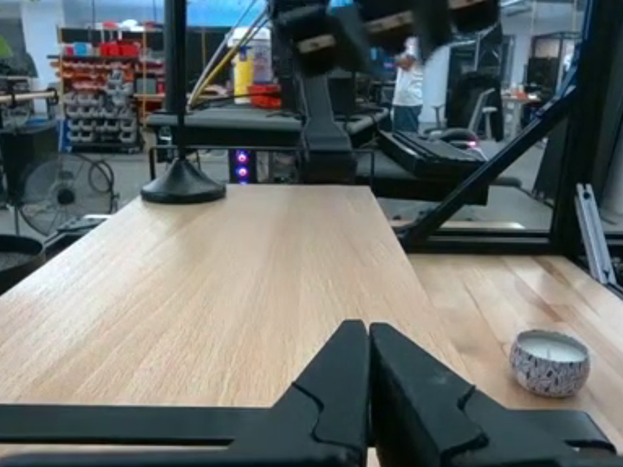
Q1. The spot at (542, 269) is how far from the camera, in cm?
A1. 72.1 cm

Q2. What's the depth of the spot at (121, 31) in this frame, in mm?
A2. 4012 mm

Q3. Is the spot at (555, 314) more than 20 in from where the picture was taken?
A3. Yes

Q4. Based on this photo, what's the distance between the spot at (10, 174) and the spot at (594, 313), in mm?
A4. 3411 mm

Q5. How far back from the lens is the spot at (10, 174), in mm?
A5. 3224 mm

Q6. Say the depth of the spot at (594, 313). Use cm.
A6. 62.8 cm

